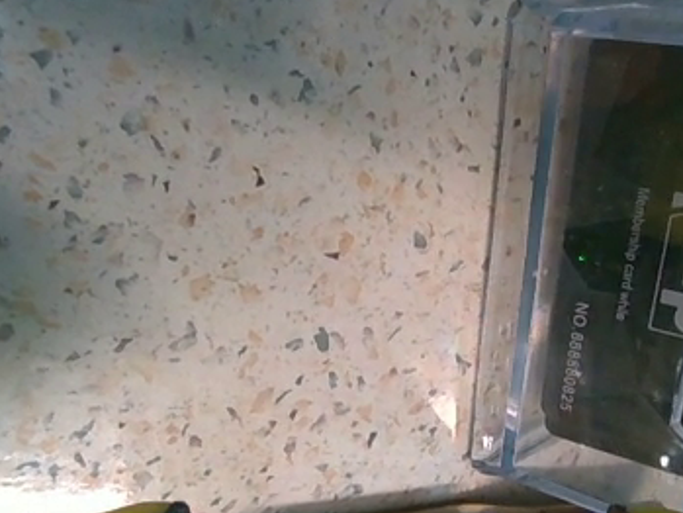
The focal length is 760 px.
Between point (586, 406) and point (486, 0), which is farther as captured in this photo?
point (586, 406)

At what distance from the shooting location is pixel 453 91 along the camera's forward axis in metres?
0.137

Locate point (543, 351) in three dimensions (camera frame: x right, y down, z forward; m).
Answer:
(0.046, 0.021, 0.170)

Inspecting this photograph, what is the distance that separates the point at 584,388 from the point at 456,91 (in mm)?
74

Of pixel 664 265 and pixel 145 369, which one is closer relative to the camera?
pixel 145 369

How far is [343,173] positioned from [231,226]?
0.022m

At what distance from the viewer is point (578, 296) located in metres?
0.161

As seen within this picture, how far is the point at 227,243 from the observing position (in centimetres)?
12.0

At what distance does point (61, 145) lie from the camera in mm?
100

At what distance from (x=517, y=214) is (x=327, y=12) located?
0.211ft

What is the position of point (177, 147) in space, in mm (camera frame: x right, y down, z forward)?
(-23, -15, 110)

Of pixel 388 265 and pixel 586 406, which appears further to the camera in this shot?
pixel 586 406

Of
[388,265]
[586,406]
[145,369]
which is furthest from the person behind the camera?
[586,406]

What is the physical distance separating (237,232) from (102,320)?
2.4 cm

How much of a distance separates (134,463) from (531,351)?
0.298 feet

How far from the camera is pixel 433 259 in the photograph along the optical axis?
149 mm

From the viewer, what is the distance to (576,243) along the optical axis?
0.516ft

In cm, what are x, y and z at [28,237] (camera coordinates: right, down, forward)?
(-4.1, -0.2, 10.2)

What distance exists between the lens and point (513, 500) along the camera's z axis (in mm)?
195

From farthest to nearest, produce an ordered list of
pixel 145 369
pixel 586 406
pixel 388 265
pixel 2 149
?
pixel 586 406
pixel 388 265
pixel 145 369
pixel 2 149

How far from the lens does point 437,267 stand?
150 millimetres

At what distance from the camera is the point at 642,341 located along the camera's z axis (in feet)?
0.512

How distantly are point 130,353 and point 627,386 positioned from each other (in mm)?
105
